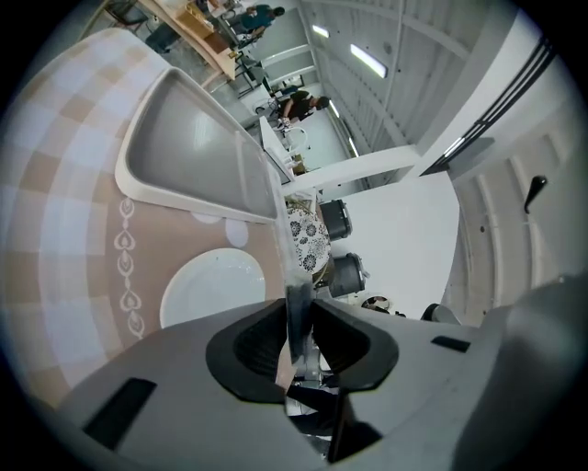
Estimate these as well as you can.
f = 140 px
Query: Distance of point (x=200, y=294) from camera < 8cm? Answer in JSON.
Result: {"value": false}
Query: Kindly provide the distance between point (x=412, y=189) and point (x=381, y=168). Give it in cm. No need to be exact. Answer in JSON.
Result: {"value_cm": 113}
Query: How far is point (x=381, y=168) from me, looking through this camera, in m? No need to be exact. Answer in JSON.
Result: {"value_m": 1.60}
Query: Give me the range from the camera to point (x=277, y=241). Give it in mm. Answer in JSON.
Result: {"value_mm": 370}
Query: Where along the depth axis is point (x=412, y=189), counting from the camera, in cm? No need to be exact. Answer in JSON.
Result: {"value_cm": 210}
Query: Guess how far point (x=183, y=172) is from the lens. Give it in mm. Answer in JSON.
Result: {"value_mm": 130}
